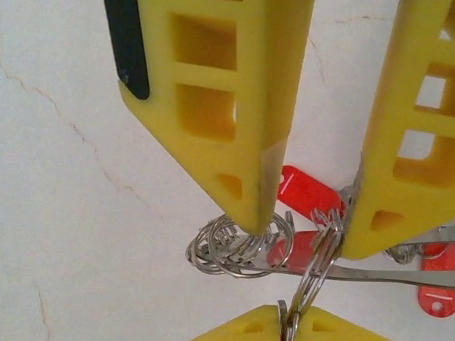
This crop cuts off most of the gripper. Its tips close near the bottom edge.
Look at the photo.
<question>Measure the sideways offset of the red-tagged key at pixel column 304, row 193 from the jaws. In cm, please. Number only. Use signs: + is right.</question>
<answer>1.1</answer>
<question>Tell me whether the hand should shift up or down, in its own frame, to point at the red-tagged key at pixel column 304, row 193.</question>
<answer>down</answer>
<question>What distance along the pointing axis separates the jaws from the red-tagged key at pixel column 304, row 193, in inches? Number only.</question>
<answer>5.4</answer>
